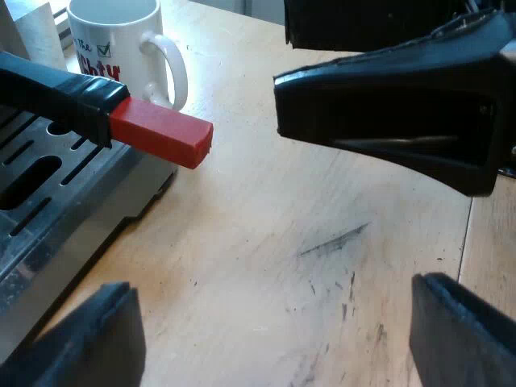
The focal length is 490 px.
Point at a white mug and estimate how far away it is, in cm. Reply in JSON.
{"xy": [121, 43], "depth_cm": 42.4}
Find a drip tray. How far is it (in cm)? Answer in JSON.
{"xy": [70, 191], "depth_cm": 32.8}
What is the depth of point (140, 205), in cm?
37.3
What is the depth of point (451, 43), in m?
0.151
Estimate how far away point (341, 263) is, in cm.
37.5
